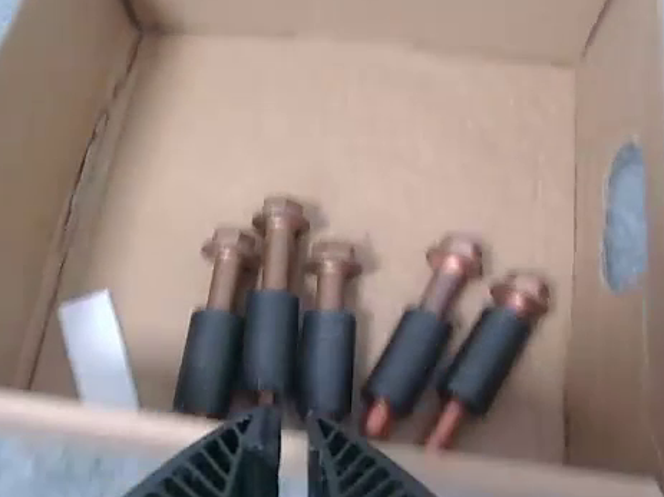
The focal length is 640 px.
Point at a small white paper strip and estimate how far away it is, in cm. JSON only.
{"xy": [99, 351], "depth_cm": 22.5}
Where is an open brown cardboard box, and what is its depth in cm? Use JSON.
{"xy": [7, 219], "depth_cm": 20.2}
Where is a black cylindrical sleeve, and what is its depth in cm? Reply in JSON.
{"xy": [270, 341], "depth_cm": 21.0}
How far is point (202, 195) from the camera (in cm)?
24.8
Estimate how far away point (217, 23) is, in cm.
26.5
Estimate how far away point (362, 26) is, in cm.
26.0
